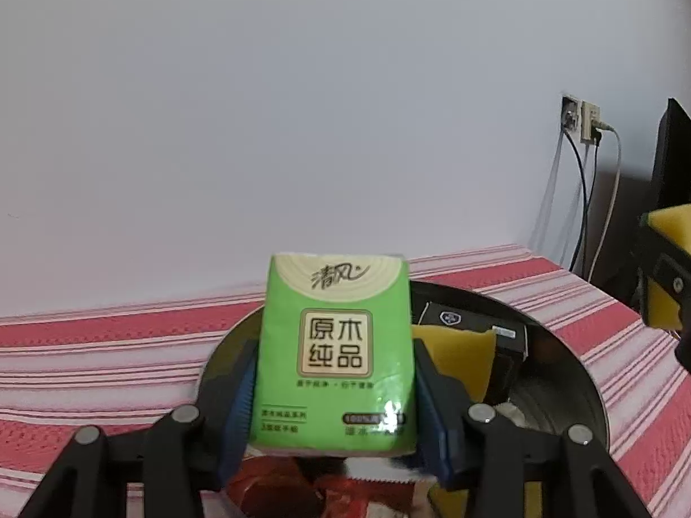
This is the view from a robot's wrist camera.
<question>Work out how far the green pack is from the camera's viewpoint. A rough figure will do.</question>
<answer>Its depth is about 113 mm.</answer>
<question>The green pack — how wide is it in reality? A rough figure will do.</question>
<answer>Approximately 52 mm.</answer>
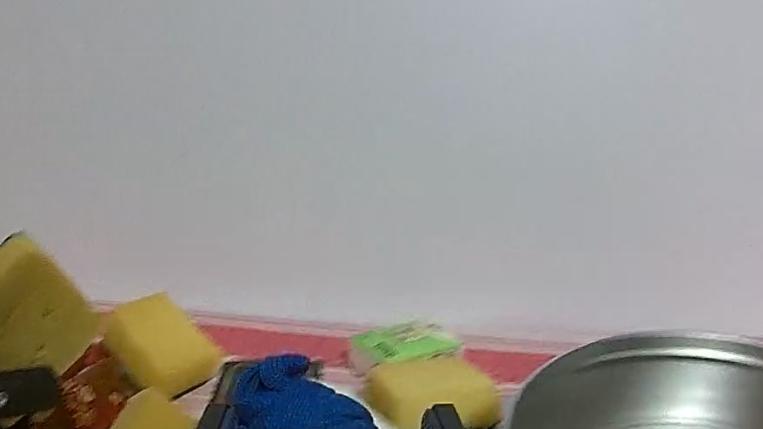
<question>Work out how far the yellow sponge located at (149, 333) is from the camera's viewpoint. A rough figure will do.</question>
<answer>Its depth is about 309 mm.</answer>
<question>The yellow sponge located at (149, 333) — how wide is it in reality? A rough figure will do.</question>
<answer>Approximately 69 mm.</answer>
